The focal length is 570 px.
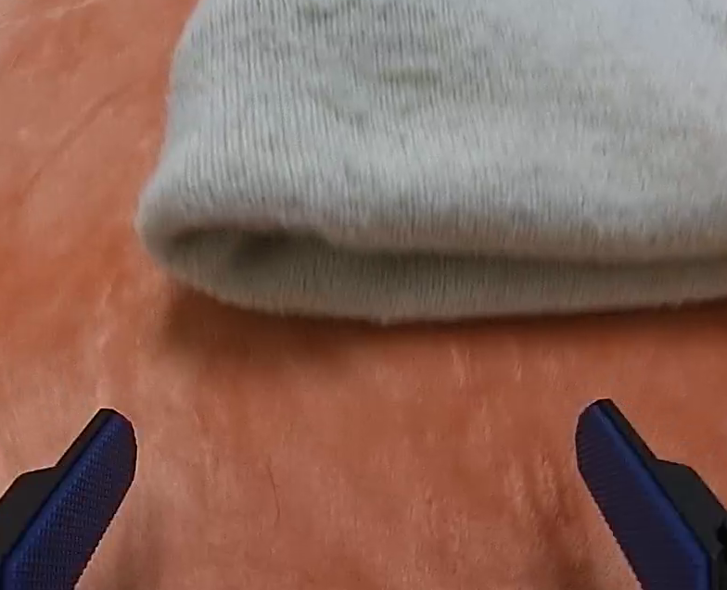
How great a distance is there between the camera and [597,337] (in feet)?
0.496

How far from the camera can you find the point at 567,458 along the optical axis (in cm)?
13.4

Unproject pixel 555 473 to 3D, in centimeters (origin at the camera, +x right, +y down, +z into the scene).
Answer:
(4.8, 4.5, 13.2)

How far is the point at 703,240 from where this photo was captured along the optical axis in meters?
0.129

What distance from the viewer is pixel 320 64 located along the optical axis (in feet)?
0.424

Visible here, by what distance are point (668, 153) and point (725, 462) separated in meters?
0.085

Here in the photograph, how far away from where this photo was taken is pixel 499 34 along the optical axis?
136 mm

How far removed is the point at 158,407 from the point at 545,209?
0.112 m

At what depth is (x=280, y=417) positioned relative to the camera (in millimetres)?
144

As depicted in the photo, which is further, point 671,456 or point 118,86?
point 118,86

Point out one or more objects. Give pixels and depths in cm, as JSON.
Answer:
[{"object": "cream fuzzy knit garment", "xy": [521, 98], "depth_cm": 13.4}]

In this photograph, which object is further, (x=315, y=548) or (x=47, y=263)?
(x=47, y=263)

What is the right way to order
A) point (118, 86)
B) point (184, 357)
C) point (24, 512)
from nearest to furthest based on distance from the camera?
point (24, 512) → point (184, 357) → point (118, 86)

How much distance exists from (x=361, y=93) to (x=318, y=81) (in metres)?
0.011

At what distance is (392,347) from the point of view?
6.03 inches

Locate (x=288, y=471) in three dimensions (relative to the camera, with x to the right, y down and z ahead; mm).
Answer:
(-18, 44, 136)

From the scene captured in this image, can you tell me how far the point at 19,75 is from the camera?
0.241 meters
